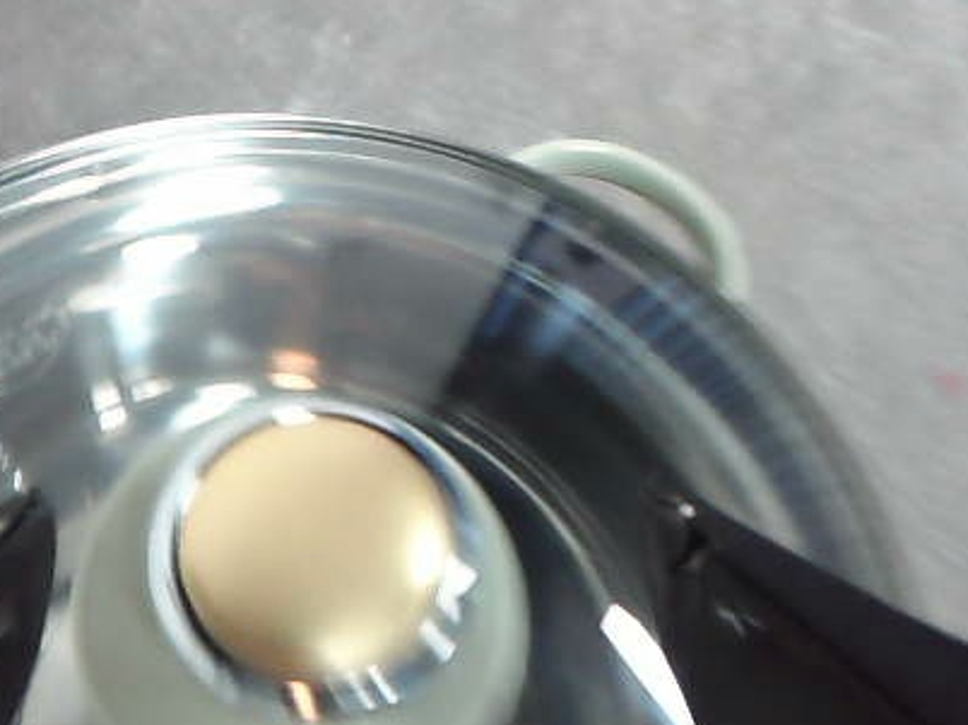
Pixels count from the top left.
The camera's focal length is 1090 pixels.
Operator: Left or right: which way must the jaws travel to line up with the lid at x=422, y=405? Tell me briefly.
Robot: Right, as far as I can tell.
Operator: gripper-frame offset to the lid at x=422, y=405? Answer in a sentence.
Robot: It's 2.0 centimeters to the right, 5.8 centimeters down and 15.0 centimeters forward.
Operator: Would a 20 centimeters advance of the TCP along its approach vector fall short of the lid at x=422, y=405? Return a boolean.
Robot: False
